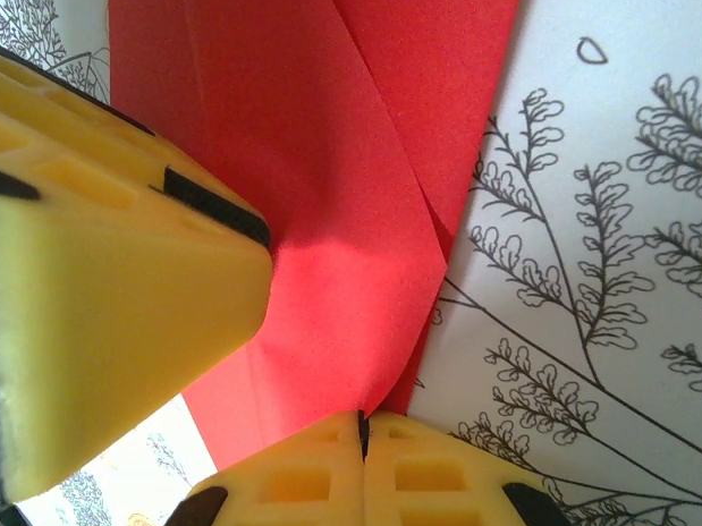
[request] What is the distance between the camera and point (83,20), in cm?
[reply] 11.8 centimetres
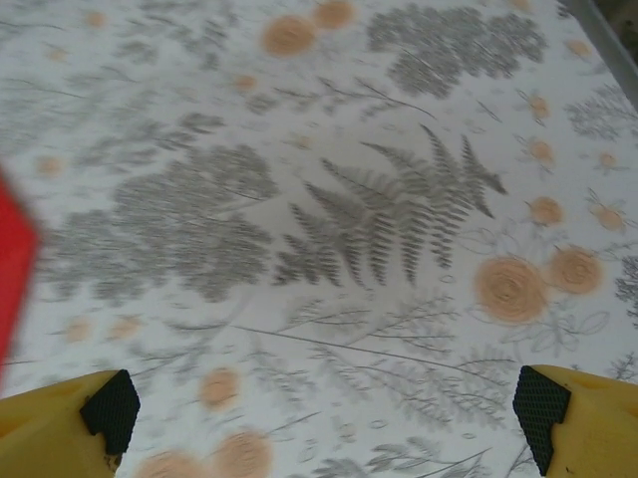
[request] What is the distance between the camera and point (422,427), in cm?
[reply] 20.4 centimetres
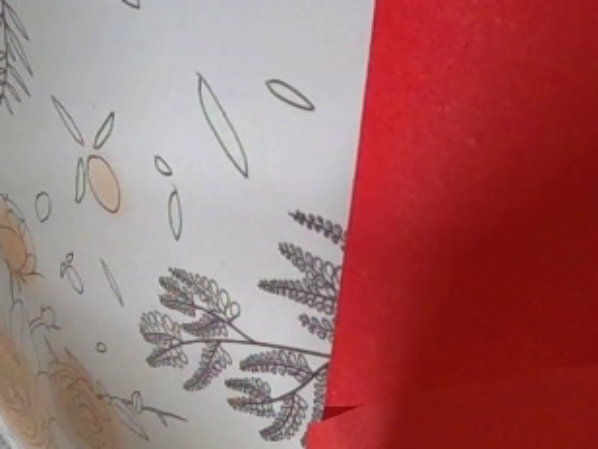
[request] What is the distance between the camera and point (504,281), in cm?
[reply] 6.8 centimetres
